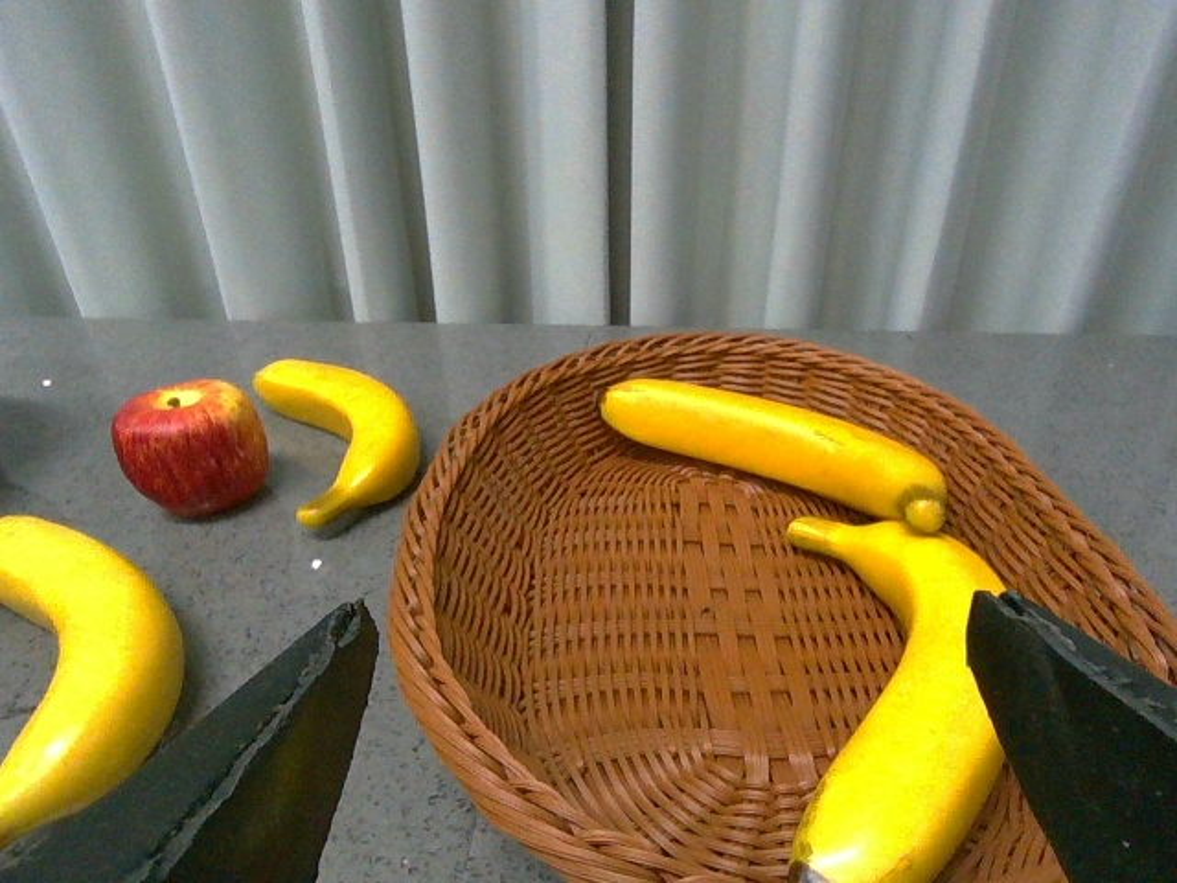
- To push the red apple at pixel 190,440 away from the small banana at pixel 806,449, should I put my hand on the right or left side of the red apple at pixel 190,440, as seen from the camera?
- Right
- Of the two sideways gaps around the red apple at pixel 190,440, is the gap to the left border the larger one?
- No
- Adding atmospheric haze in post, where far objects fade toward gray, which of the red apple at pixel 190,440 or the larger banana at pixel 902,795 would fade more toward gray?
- The red apple
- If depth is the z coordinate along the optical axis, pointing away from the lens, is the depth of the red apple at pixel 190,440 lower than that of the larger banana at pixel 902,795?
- No
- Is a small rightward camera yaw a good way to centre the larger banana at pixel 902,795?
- Yes
